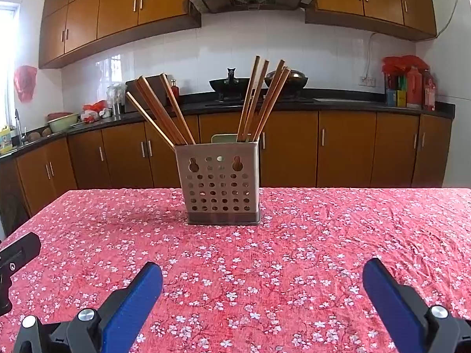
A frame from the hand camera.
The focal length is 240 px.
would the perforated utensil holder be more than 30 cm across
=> No
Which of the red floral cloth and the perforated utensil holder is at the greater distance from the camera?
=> The perforated utensil holder
